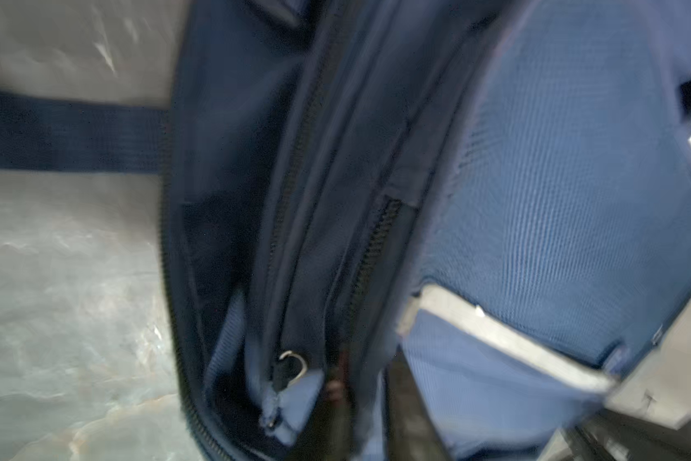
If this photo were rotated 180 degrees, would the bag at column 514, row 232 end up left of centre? Yes
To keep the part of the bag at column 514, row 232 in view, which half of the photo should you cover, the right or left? Left
